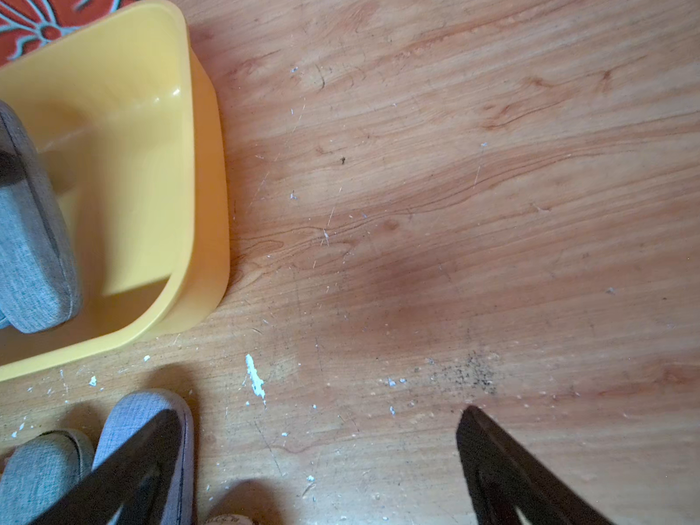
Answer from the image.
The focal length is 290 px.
(1) Depth estimate for pixel column 302, row 484, please. Answer in millimeters. Roughly is fine.
Solution: 178
(2) what depth is pixel column 483, row 197 at
Answer in millimeters. Roughly is fine.
Solution: 205
(3) Which sits closer to the camera, the grey case at pixel column 13, row 227 or pixel column 194, row 291, in this frame?
Solution: pixel column 194, row 291
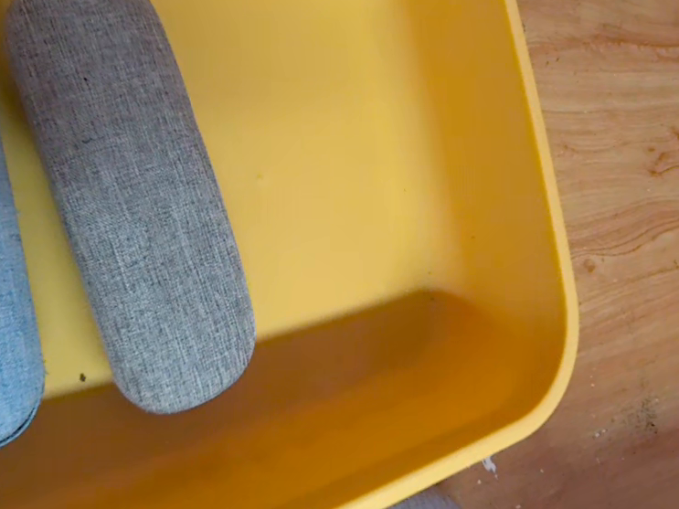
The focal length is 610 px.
(4) Depth estimate for the yellow plastic tray at pixel column 546, row 259, please. Answer in millimeters. Roughly is fine.
Solution: 288
(5) what depth is pixel column 34, row 46 at
Answer in millimeters. Roughly is fine.
Solution: 206
(6) Which sits closer to the camera, pixel column 76, row 476 or pixel column 392, row 369, in this frame?
Solution: pixel column 76, row 476
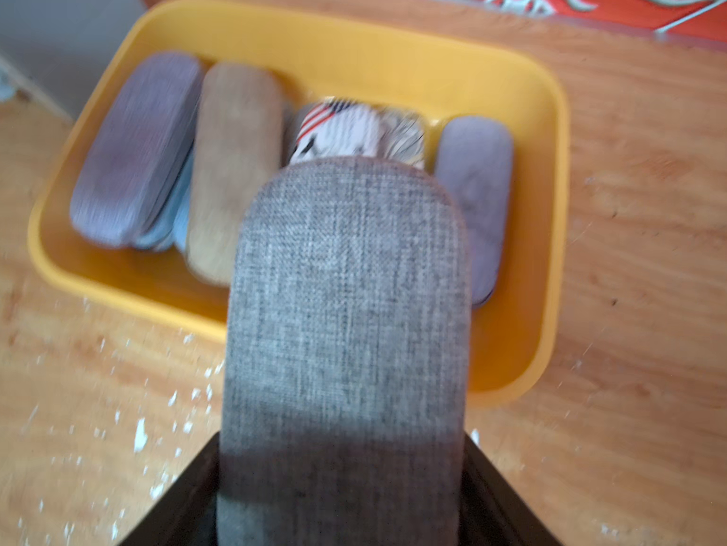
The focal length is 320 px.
(7) Depth estimate for the grey case at pixel column 346, row 307, please. Answer in millimeters. Roughly is fine.
Solution: 73
(8) what depth is pixel column 510, row 41 at
Answer in millimeters. Roughly is fine.
Solution: 350
(9) Which sits closer to the camera, pixel column 171, row 89 or pixel column 348, row 12, in this frame?
Solution: pixel column 171, row 89
